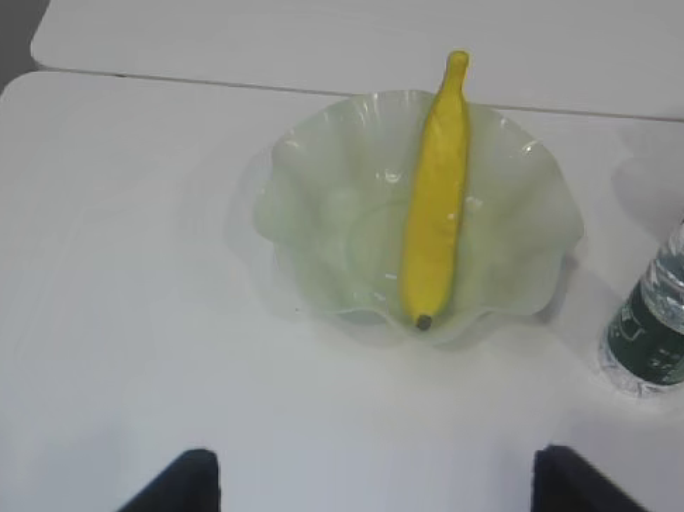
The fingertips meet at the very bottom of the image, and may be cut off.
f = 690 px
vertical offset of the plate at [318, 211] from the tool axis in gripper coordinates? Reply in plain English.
The up/down offset of the plate at [318, 211] from the tool axis, in the gripper's own frame, is 38 millimetres down.

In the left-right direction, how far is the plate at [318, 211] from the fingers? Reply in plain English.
The lateral shift required before the jaws line up with the plate at [318, 211] is 38 millimetres left.

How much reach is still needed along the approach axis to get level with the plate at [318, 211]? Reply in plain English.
Along the tool axis, the plate at [318, 211] sits beyond the tool tip by 396 millimetres.

